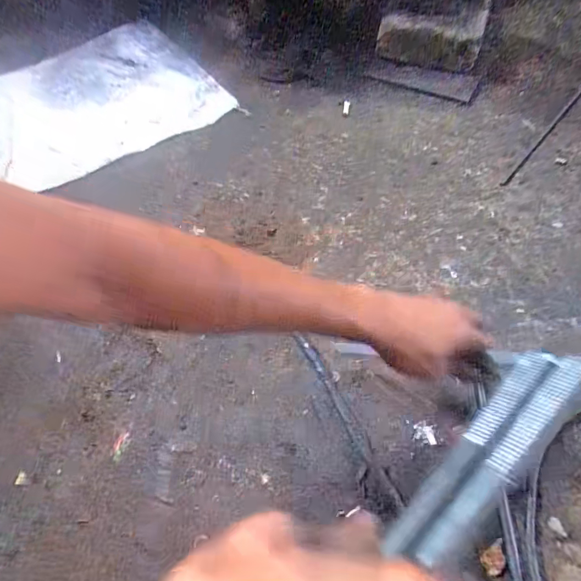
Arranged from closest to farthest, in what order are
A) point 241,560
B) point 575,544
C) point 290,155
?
point 241,560
point 575,544
point 290,155

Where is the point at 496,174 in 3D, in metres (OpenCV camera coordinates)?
(0.358, -0.202, 0.755)

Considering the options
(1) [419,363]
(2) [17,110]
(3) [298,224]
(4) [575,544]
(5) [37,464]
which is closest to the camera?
(1) [419,363]

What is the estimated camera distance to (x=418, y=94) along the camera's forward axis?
0.86 m

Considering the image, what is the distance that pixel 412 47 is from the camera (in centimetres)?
83.4

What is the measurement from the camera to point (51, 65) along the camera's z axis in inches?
37.27

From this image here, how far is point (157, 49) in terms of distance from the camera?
108.5 cm

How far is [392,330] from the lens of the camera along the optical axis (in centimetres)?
36.5

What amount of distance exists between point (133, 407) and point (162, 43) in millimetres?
924

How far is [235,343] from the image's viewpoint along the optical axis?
585 mm

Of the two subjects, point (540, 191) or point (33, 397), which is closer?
point (33, 397)

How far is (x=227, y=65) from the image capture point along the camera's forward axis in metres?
0.99

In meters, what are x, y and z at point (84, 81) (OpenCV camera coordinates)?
(-0.467, -0.473, 0.965)

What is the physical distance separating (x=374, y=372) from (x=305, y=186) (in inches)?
13.95

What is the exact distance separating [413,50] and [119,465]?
0.87m

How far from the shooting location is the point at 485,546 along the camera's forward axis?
17.43 inches

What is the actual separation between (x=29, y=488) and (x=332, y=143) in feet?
2.36

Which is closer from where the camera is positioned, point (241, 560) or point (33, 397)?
point (241, 560)

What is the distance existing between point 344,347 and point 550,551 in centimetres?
29.9

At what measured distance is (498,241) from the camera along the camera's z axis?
67.0 centimetres

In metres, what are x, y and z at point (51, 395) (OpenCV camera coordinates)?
(-0.307, 0.135, 0.548)

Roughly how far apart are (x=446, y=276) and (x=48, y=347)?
0.57 meters
